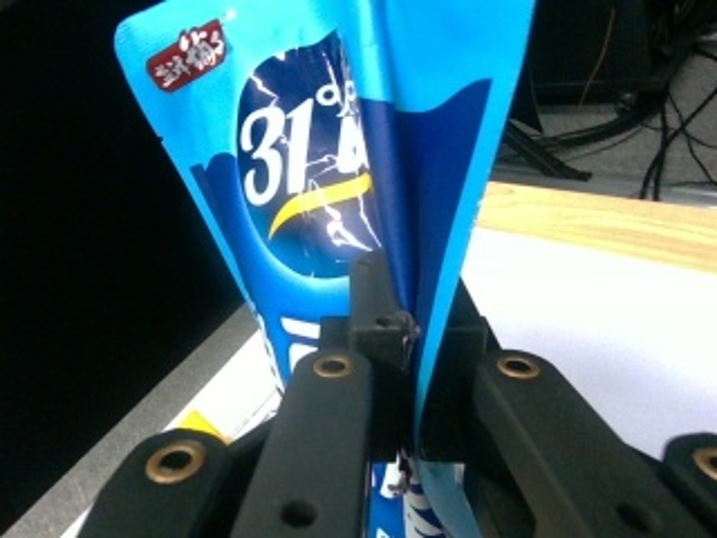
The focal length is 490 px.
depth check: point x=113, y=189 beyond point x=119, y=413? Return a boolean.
False

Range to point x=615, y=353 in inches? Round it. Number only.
11

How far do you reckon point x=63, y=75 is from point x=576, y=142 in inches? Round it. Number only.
52

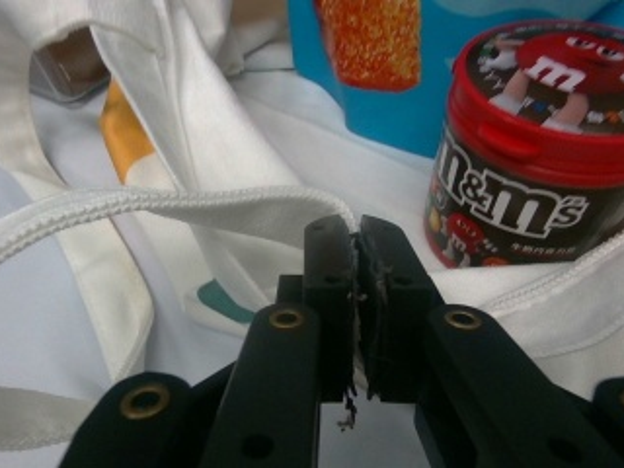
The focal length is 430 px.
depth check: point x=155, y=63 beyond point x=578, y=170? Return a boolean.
True

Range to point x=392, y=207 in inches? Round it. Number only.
8

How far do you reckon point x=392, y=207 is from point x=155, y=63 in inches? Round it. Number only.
4

